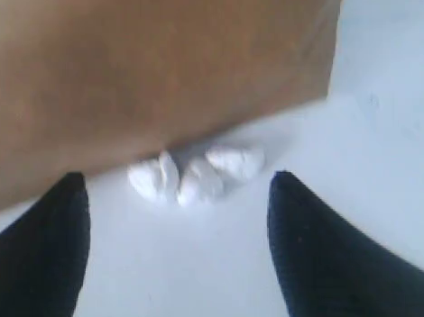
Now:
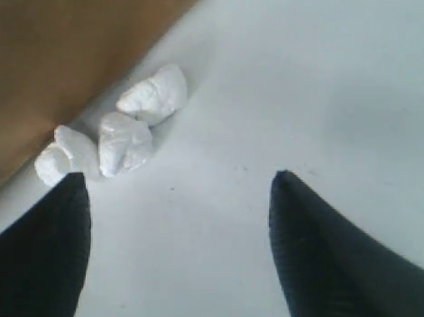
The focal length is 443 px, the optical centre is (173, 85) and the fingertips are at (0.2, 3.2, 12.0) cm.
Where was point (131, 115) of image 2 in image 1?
[215, 169]
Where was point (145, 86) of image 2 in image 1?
[237, 153]
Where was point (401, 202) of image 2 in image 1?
out of view
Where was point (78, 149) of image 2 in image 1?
[171, 175]
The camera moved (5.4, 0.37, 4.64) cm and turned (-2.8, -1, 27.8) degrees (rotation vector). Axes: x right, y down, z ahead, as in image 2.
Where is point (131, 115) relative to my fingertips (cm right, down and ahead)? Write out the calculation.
Match in image 1: (215, 169)
Lens distortion: small
Corrected for the turn = (215, 169) rotated by (2.8, 1, -27.8) degrees = (251, 117)
Parallax in x = 251 - 131 = 120 px
Pixels from centre = 251 - 173 = 78 px
Depth = (focal length · move right - pixels from centre · move ahead) / parallax = (443 · 5.4 - 78 · 4.64) / 120 = (2392.2 - 361.92) / 120 = 2030.28 / 120 = 16.9 cm
Right of the camera = (x - centre x) · depth / focal length = (131 - 173) · 16.9 / 443 = -1.6 cm
Down from the camera = (y - centre y) · depth / focal length = (115 - 85) · 16.9 / 443 = 1.1 cm
Offset = (right, down, depth) - fingertips = (-1.6, 1.1, 16.9) - (0.2, 3.2, 12.0) = (-1.8, -2.1, 4.9) cm
Would closing now pinch that exact spot? no
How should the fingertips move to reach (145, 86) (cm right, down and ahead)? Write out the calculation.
Match in image 1: (237, 153)
Lens distortion: small
Corrected for the turn = (237, 153) rotated by (2.8, 1, -27.8) degrees = (264, 93)
Parallax in x = 264 - 145 = 119 px
Pixels from centre = 264 - 173 = 91 px
Depth = (focal length · move right - pixels from centre · move ahead) / parallax = (443 · 5.4 - 91 · 4.64) / 119 = (2392.2 - 422.24) / 119 = 1969.96 / 119 = 16.6 cm
Right of the camera = (x - centre x) · depth / focal length = (145 - 173) · 16.6 / 443 = -1.0 cm
Down from the camera = (y - centre y) · depth / focal length = (86 - 85) · 16.6 / 443 = 0.0 cm
Offset = (right, down, depth) - fingertips = (-1.0, 0.0, 16.6) - (0.2, 3.2, 12.0) = (-1.2, -3.2, 4.6) cm
Would closing now pinch that exact spot? no
